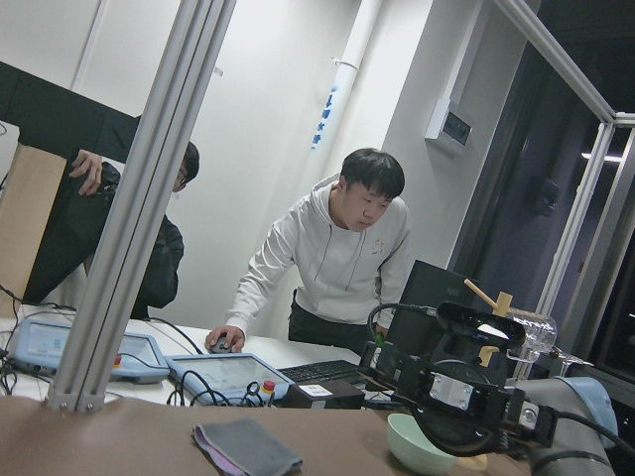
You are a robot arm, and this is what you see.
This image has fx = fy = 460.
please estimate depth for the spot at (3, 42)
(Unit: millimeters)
2026

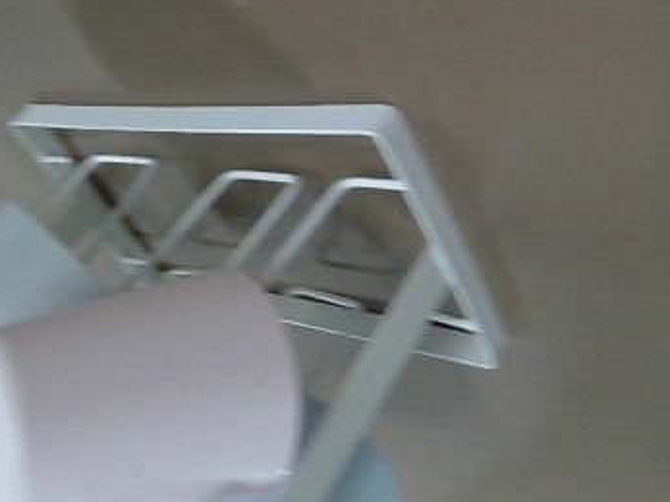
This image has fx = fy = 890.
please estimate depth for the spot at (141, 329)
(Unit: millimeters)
262

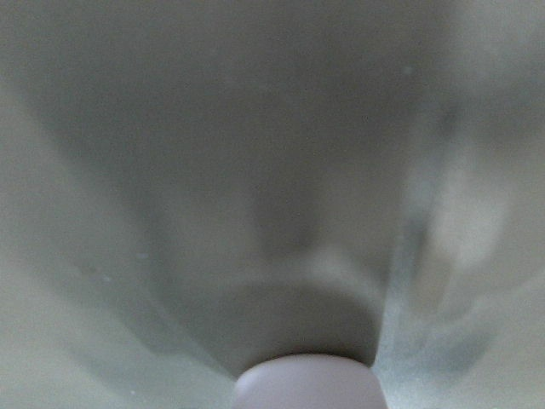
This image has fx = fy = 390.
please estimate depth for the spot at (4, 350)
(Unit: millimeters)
132

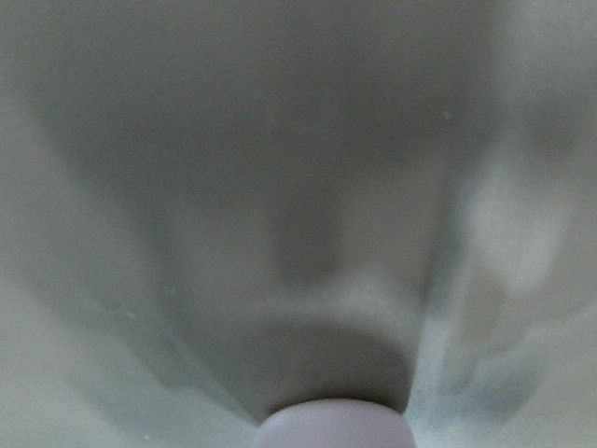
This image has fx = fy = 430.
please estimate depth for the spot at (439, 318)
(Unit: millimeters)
107

